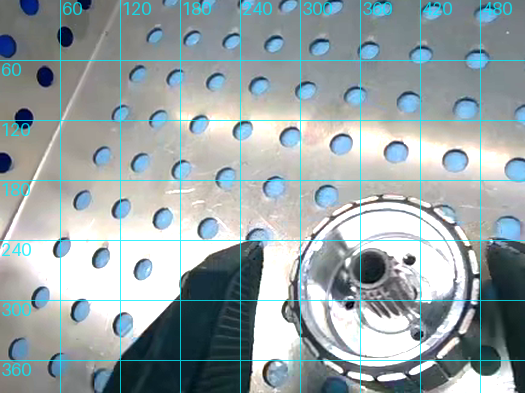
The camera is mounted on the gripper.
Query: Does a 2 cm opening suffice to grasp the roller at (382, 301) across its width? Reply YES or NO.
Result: NO.
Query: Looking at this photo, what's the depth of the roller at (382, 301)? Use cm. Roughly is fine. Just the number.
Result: 10
